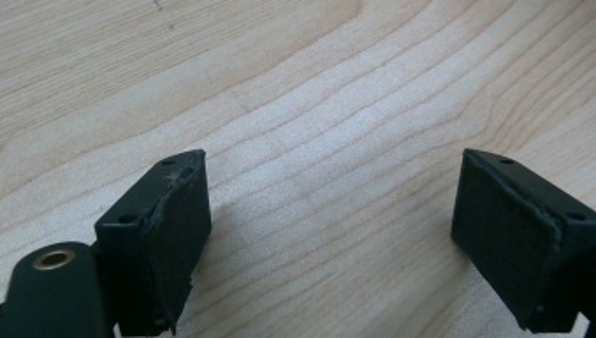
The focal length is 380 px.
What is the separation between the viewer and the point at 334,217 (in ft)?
0.346

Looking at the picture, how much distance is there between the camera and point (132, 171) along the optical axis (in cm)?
11.3

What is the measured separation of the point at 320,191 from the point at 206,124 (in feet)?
0.137

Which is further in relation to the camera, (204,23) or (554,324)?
(204,23)

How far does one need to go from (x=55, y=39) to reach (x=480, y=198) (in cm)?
14.7

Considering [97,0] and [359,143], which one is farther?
[97,0]

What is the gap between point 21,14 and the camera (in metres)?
0.144

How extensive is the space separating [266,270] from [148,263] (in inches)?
1.64

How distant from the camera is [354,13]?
0.143 metres

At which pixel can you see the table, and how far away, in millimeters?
[305, 81], 128 millimeters

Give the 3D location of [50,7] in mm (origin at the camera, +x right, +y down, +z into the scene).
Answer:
(-92, -59, 145)

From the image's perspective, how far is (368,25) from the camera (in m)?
0.140

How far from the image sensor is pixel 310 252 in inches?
3.97

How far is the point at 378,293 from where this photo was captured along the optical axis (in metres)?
0.095

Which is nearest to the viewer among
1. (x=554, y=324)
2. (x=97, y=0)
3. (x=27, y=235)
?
(x=554, y=324)

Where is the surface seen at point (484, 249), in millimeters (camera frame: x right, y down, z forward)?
(40, 17, 80)

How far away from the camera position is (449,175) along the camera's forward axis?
11.1cm
